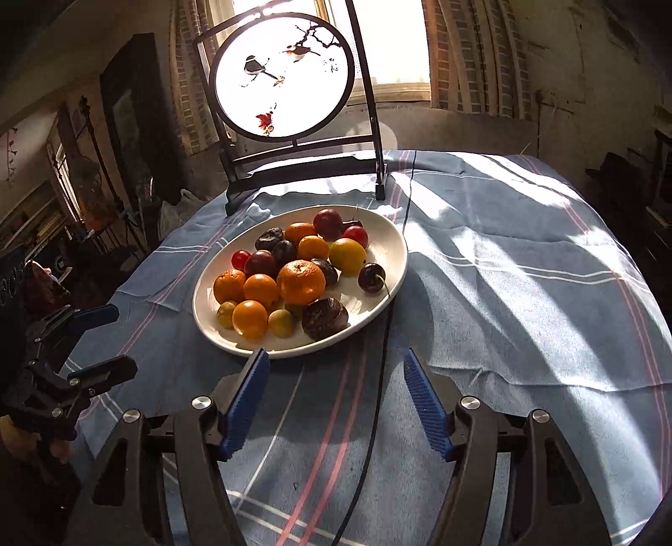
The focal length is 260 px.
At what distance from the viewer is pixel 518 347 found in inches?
7.35

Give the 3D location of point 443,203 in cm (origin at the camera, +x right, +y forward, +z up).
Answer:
(17.8, 39.4, 13.8)

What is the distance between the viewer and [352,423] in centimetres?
17.6

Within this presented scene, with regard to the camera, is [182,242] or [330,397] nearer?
[330,397]

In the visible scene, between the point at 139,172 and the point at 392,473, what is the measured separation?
197.5 cm

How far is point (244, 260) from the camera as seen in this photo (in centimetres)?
32.1

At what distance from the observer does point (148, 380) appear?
0.761ft

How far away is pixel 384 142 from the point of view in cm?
105.2

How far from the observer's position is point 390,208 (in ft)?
1.362

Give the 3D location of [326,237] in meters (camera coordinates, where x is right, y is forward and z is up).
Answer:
(-0.014, 0.341, 0.065)

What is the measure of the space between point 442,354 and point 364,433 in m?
0.092

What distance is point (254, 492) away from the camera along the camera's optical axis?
0.449 feet

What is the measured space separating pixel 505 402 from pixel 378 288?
161mm

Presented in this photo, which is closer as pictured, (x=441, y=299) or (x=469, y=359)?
(x=469, y=359)

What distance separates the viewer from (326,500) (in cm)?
13.1

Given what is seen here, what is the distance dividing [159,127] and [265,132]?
133.5cm

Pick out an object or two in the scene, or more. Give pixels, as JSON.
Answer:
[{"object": "thin black cable", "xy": [378, 404]}]
